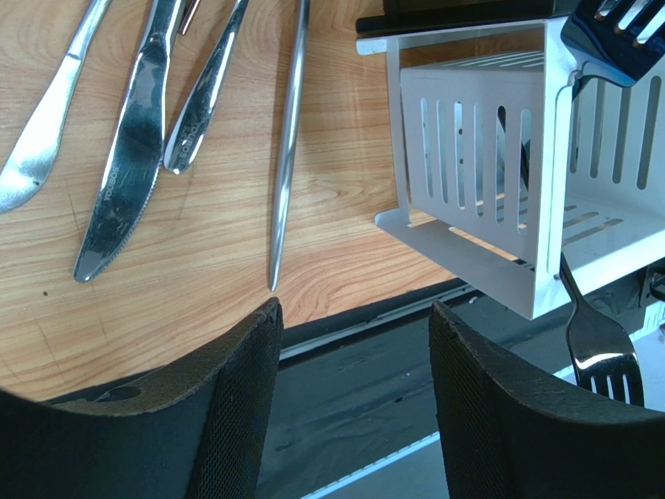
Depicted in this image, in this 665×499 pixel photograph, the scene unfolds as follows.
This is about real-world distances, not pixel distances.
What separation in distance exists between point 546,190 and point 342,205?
138 millimetres

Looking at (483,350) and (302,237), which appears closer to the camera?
(483,350)

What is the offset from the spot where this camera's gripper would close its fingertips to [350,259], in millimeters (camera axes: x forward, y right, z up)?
(138, 4, 14)

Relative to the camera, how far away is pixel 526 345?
38.9 centimetres

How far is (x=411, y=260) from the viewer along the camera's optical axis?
307 millimetres

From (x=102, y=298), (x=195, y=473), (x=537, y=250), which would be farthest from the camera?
(x=102, y=298)

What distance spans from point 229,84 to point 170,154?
0.145 ft

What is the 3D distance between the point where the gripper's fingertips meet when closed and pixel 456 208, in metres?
0.092

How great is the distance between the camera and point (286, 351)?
293 millimetres

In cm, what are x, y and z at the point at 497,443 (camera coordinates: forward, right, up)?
(7.4, 2.8, -3.3)

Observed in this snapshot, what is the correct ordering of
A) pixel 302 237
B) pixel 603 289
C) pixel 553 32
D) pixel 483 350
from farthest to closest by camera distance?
pixel 603 289 > pixel 302 237 > pixel 553 32 > pixel 483 350

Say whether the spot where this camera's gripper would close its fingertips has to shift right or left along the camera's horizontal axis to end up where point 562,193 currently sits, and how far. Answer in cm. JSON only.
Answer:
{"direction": "right", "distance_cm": 7.4}

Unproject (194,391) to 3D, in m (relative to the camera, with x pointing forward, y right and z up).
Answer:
(0.076, -0.023, -0.024)

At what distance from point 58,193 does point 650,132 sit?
0.268 metres

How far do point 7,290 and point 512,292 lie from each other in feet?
0.749

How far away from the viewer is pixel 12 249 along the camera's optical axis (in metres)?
0.211

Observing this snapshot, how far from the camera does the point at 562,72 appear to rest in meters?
0.136

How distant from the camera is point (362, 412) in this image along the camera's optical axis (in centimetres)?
33.5

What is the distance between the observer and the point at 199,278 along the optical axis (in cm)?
25.1

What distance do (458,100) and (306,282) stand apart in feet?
0.462

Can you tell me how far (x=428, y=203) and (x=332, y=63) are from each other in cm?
9.0

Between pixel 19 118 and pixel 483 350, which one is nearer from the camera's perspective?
pixel 483 350

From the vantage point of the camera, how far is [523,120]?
169 mm

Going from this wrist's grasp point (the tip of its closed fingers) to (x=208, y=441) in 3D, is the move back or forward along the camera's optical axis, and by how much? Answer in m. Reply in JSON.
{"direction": "back", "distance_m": 0.073}

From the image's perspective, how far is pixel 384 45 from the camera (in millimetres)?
241

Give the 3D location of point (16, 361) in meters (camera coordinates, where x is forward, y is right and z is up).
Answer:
(0.228, -0.156, -0.055)

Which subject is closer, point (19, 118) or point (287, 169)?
point (19, 118)
